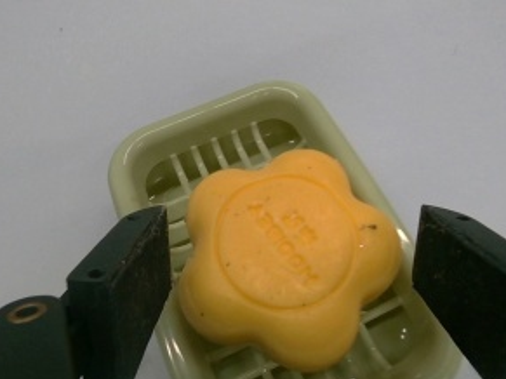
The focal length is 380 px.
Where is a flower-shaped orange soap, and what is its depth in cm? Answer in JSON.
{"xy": [294, 259], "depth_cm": 10.0}
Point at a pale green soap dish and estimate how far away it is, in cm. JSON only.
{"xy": [268, 119], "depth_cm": 15.7}
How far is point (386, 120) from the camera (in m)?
0.179
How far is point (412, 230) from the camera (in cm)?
15.8
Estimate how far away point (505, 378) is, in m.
0.070
